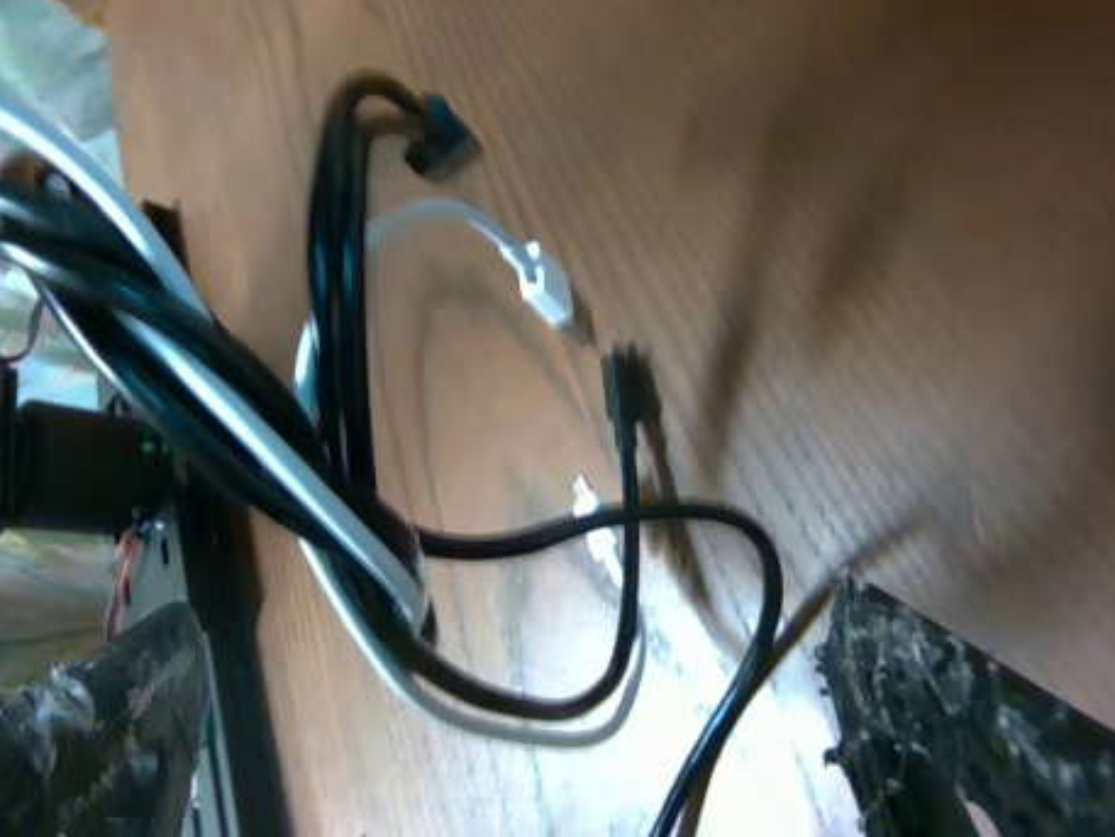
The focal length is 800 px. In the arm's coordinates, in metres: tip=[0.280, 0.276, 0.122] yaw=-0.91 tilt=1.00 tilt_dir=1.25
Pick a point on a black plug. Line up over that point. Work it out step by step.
Black plug: pixel (440, 152)
Going straight down, the gripper lands at: (855, 684)
Offset right in the image: about -0.141 m
Offset up in the image: about 0.216 m
Image right, in the arm's axes = (cos(yaw), sin(yaw)) = (cos(-0.91), sin(-0.91)) = (0.614, -0.790)
Image up, in the arm's axes = (-sin(yaw), cos(yaw)) = (0.790, 0.614)
Move = offset right * image right + offset up * image up = -0.141 * (0.614, -0.790) + 0.216 * (0.790, 0.614) = (0.084, 0.244) m
Goal = tip + move = (0.280, 0.276) + (0.084, 0.244) = (0.364, 0.520) m
Distance to move = sqrt(0.084^2 + 0.244^2) = 0.258 m
Lined up to begin with (within 0.02 m)? 0.258 >= 0.02, so no
